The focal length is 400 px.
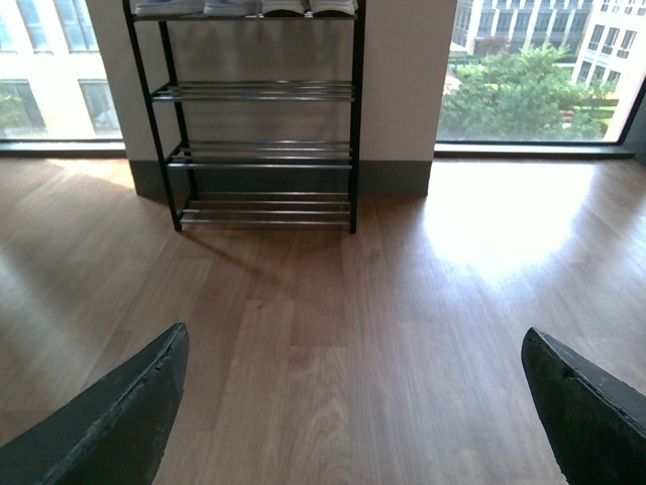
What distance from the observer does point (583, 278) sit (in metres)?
0.967

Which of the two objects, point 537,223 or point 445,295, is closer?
point 445,295

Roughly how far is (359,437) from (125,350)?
0.479 metres

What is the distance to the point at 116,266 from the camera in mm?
1008

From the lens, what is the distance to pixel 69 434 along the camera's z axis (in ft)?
0.205

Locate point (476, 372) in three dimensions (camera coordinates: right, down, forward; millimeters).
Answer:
(284, 231, 739)

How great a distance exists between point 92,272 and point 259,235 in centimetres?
42.8

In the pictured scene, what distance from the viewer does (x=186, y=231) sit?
1.149m

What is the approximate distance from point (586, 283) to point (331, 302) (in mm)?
612

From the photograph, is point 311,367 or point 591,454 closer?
point 591,454

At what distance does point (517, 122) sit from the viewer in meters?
1.506

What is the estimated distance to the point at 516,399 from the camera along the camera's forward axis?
0.688 meters

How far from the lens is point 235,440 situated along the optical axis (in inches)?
24.77

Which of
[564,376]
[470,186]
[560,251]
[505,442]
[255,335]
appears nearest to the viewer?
[564,376]

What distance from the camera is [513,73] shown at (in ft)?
4.639

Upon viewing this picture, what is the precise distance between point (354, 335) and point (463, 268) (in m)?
0.367

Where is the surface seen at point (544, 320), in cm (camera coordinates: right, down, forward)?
(46.9, 15.6, 84.7)
